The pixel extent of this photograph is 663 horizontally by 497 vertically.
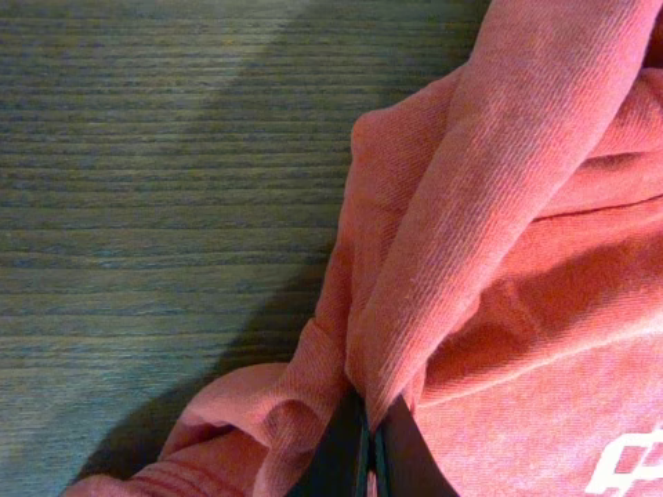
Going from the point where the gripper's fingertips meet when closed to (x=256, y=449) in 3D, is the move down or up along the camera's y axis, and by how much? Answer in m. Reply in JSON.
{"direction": "down", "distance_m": 0.021}

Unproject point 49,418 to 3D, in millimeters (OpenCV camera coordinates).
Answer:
(-81, 49, 137)

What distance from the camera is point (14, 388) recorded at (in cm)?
13.6

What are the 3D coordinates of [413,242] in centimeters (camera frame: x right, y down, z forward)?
(1.8, -0.1, 9.6)

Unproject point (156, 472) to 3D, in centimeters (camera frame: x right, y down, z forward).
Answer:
(-4.8, 6.2, 12.9)

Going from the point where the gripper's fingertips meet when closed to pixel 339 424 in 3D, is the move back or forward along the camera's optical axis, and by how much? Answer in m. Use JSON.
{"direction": "back", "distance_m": 0.020}

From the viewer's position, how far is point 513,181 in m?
0.091

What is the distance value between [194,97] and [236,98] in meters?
0.012

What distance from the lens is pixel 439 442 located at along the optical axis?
12.8 cm

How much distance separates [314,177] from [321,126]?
0.015 metres

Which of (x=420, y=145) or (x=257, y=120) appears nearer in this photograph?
(x=420, y=145)

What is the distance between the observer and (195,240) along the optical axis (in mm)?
133

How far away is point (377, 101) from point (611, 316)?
90 mm

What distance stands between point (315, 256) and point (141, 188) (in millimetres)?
52

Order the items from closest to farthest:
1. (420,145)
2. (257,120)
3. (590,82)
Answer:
(590,82) < (420,145) < (257,120)

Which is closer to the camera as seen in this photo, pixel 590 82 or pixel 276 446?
pixel 590 82

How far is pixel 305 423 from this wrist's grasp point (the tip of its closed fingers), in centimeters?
2.4

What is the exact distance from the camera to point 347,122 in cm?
13.0

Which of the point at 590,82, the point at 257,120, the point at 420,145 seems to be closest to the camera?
the point at 590,82

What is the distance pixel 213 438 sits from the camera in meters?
0.130

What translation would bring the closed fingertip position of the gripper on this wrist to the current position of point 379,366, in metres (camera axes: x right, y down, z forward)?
(0.001, -0.010, -0.005)

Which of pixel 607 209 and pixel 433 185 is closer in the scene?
pixel 433 185

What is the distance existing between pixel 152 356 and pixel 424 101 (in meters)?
0.104

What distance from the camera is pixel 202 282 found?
0.134 meters

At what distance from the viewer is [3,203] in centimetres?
13.3

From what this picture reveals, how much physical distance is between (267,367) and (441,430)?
53 mm

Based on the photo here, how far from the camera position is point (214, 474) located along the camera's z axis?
0.410 feet
